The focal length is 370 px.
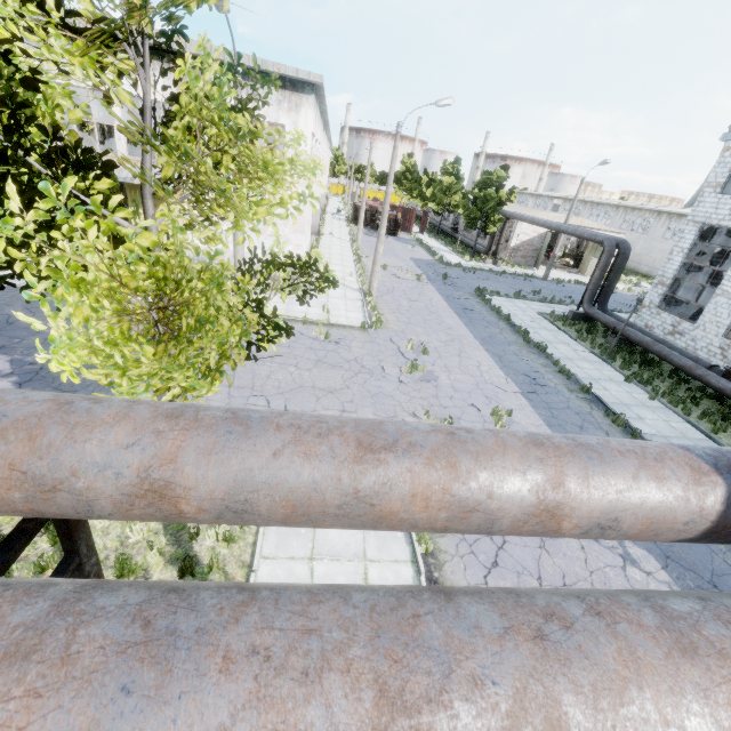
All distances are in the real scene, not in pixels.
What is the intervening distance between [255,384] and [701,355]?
77.6ft

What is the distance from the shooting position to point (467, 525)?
184 centimetres

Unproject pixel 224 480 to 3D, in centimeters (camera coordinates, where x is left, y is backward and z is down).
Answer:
(63, -162, 51)

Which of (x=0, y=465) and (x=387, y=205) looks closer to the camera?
(x=0, y=465)

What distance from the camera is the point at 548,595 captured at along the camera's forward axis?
4.22ft

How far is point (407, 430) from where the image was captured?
1.91 m

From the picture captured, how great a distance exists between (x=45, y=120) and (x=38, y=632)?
559 centimetres

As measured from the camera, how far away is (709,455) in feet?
7.03

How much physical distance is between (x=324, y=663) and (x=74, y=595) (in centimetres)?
74

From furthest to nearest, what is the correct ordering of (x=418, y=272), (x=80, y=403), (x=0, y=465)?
(x=418, y=272) > (x=80, y=403) > (x=0, y=465)

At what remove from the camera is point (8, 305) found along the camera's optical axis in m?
14.0

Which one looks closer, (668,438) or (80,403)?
(80,403)

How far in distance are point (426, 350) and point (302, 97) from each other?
45.4 feet

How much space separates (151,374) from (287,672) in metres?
3.36

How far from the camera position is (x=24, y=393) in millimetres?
1729

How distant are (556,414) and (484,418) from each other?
121 inches

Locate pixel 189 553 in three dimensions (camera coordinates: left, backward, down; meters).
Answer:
(3.21, -6.64, 3.42)

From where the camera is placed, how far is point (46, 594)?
1.04m

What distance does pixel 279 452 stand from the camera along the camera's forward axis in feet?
5.56

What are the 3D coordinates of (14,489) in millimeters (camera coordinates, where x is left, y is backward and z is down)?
(1464, -1523, 517)

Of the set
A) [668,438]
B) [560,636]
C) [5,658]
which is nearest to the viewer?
[5,658]

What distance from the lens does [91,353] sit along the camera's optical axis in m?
3.42
